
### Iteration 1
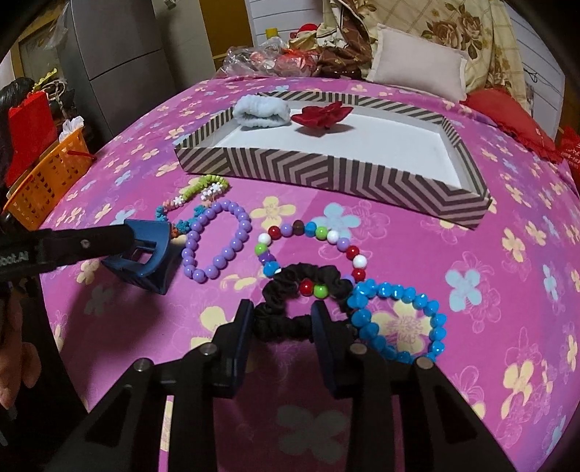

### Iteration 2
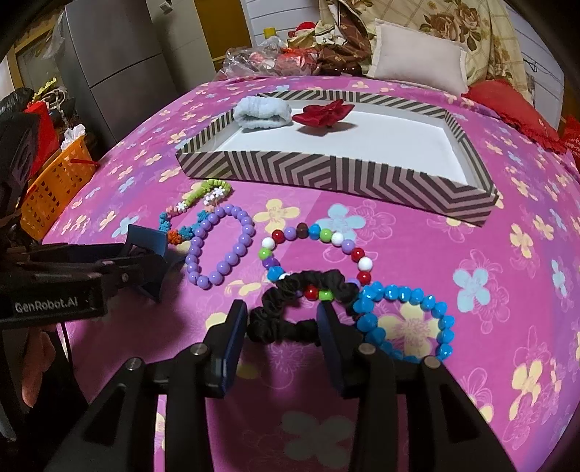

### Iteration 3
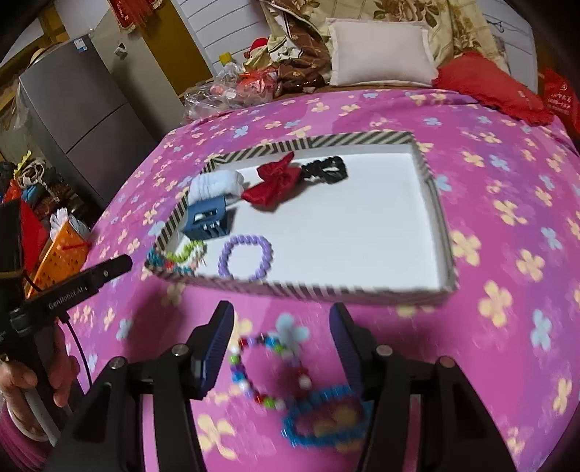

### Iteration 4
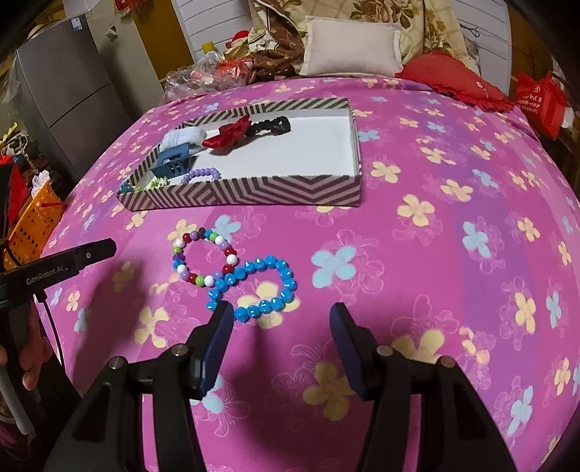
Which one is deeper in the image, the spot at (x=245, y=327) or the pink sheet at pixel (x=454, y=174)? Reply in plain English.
The pink sheet at pixel (x=454, y=174) is more distant.
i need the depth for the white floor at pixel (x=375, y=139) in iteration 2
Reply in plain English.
The camera is 0.252 meters from the white floor at pixel (x=375, y=139) in iteration 2.
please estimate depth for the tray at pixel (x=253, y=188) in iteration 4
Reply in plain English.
Depth: 0.210 meters.
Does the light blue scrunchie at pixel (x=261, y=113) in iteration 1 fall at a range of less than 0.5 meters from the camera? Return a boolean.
True
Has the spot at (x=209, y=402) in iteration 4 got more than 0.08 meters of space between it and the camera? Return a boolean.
True
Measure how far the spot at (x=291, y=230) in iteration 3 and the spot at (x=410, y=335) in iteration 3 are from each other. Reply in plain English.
0.163 meters
